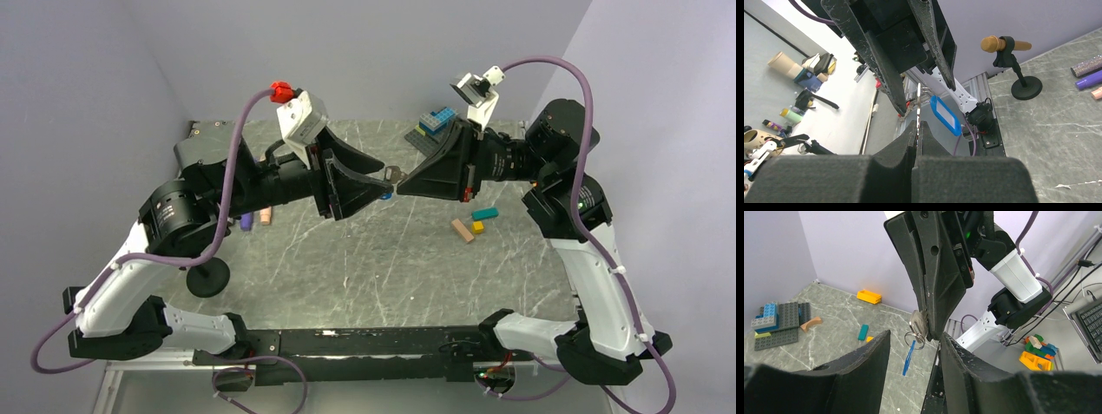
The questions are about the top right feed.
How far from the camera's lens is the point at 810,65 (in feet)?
8.843

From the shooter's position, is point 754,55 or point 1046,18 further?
point 754,55

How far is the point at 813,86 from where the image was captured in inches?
101.55

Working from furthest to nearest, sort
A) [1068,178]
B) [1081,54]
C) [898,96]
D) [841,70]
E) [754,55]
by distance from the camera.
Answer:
1. [841,70]
2. [754,55]
3. [1081,54]
4. [1068,178]
5. [898,96]

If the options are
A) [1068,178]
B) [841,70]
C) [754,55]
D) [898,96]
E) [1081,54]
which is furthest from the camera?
[841,70]

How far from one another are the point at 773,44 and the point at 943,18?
3256mm

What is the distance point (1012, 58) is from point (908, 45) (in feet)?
1.704

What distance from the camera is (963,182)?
0.031 meters

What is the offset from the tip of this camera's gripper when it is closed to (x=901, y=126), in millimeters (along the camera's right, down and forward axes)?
(-138, 136, 925)

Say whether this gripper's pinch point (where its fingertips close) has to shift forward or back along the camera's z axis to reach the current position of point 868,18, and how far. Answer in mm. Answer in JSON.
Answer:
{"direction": "forward", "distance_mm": 23}

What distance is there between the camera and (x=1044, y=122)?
0.602 meters

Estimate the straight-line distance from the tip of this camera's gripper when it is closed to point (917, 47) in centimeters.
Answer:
9.3

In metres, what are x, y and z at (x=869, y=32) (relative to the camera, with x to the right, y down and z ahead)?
(-0.053, -0.063, 0.168)

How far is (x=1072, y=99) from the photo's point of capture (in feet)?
1.939

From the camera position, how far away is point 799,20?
107.59 inches

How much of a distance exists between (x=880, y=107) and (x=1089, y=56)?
277.8cm

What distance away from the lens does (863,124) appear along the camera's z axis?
2.914m

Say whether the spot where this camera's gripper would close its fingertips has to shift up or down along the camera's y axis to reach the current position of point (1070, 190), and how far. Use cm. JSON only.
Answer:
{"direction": "down", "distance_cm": 21.3}

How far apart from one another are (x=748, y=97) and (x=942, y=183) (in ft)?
9.463

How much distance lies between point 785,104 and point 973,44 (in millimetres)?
2541

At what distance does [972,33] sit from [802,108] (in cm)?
238.0

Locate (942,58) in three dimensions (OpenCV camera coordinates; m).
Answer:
(0.013, -0.034, 0.150)

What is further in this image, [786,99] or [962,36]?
[786,99]

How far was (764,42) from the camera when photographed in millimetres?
2447

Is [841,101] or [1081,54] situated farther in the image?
[841,101]

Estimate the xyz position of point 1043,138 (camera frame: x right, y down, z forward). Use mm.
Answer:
(372, 120, 576)

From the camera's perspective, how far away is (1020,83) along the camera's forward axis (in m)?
0.729
